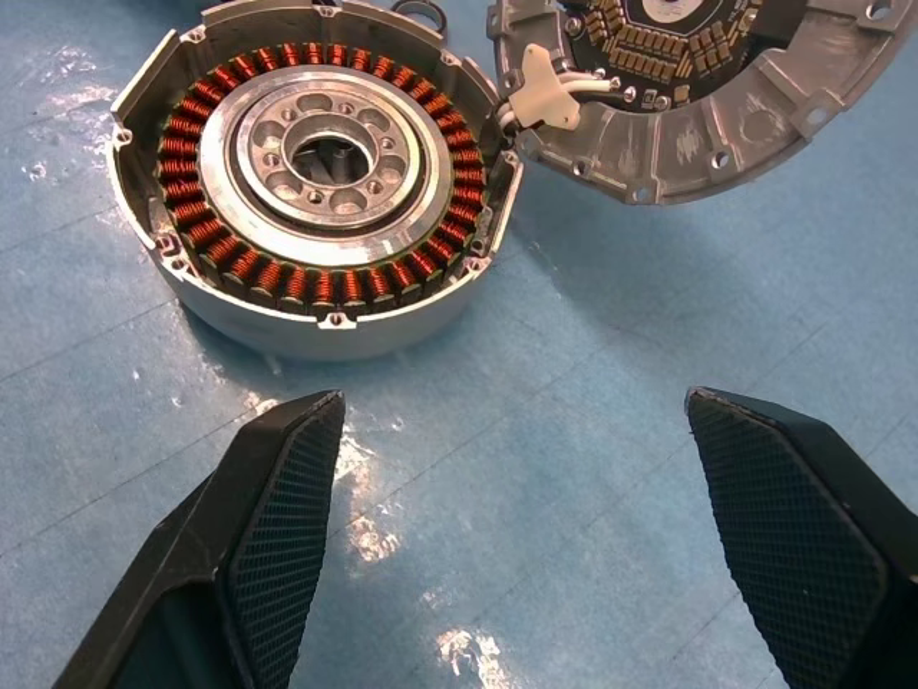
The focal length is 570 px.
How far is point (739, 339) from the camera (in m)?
0.19
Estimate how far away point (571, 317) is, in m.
0.18
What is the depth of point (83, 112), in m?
0.17
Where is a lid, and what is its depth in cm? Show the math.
Pixel: (657, 101)
Endpoints: (507, 101), (855, 101)
Size in the image = 855 - 507 = 348 px
Real size ~ 7.7 cm
Distance from the camera = focal length * real size / size in the image = 570 * 7.7 / 348 = 12.6 cm
